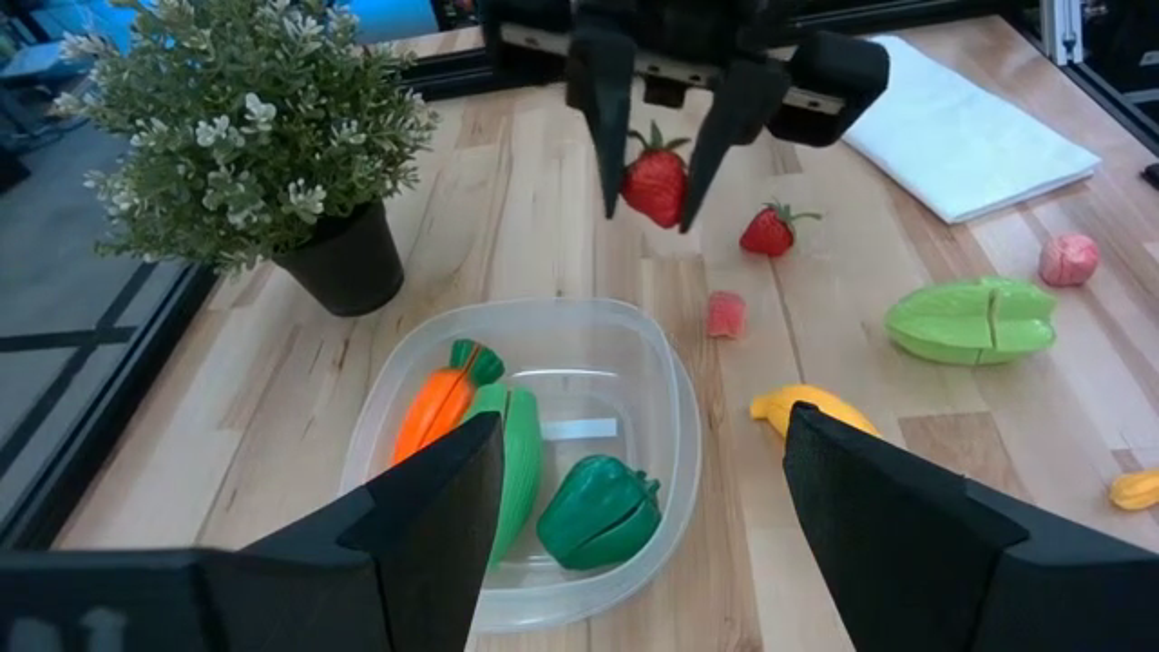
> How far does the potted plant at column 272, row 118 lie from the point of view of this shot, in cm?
~29.3 centimetres
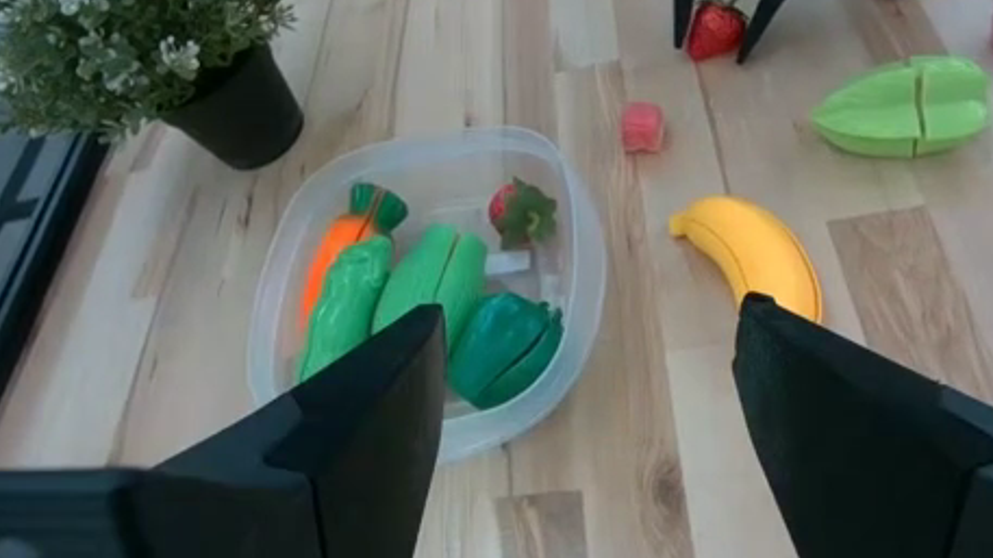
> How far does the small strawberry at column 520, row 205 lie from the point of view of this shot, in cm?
~35.9 centimetres
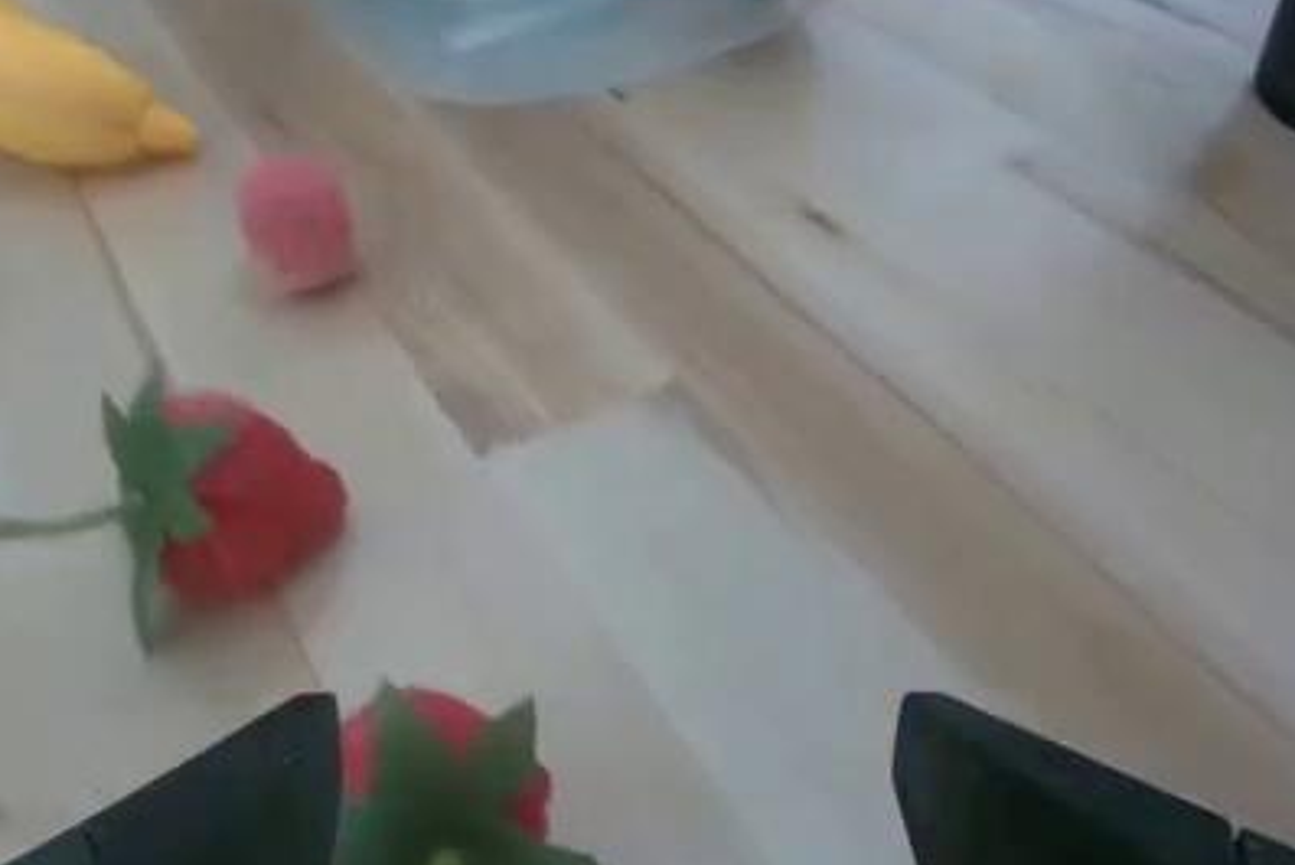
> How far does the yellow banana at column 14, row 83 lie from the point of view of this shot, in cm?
~24.8 centimetres
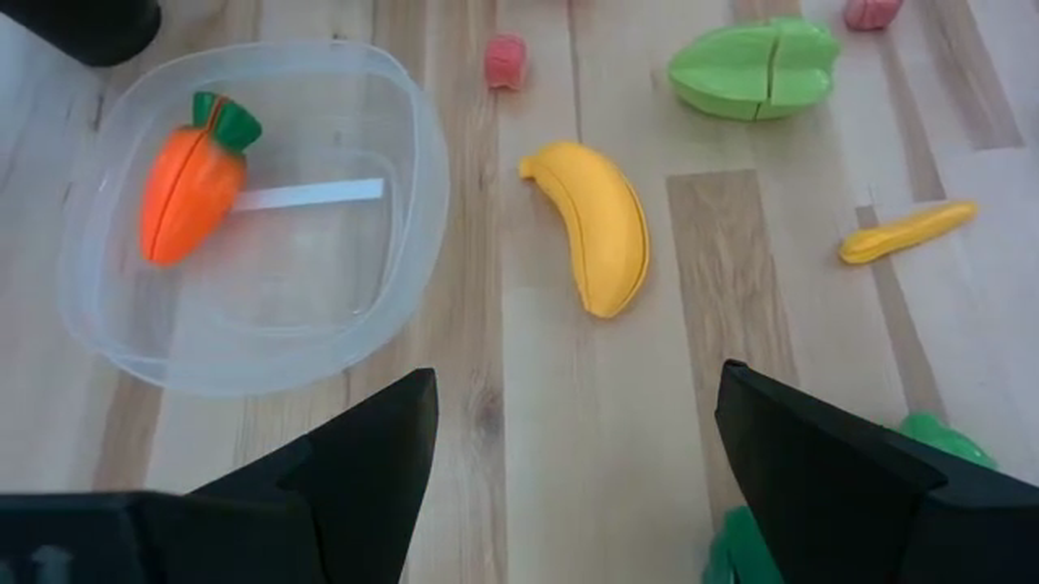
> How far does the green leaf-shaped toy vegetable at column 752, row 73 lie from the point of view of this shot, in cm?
~25.1 centimetres
